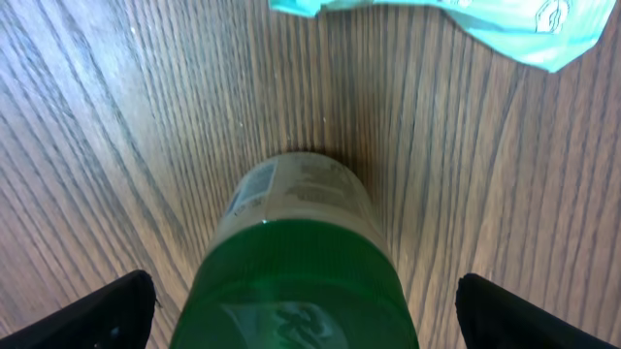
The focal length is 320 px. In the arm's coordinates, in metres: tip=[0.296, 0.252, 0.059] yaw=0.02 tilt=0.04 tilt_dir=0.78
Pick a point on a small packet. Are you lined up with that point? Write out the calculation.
Small packet: at (541, 32)
Where the gripper would land: (304, 190)
Error right in the image ≈ 0.095 m
Error up in the image ≈ 0.072 m
Image right, in the arm's axes = (cos(yaw), sin(yaw)) = (cos(0.02), sin(0.02)) = (1.000, 0.020)
Image up, in the arm's axes = (-sin(yaw), cos(yaw)) = (-0.020, 1.000)
Move = error right × image right + error up × image up = 0.095 × (1.000, 0.020) + 0.072 × (-0.020, 1.000) = (0.094, 0.074) m
New position = tip + move = (0.296, 0.252) + (0.094, 0.074) = (0.390, 0.326) m
Distance to move = √(0.094² + 0.074²) = 0.120 m
Lined up (within 0.02 m)? 0.120 ≥ 0.02, so no
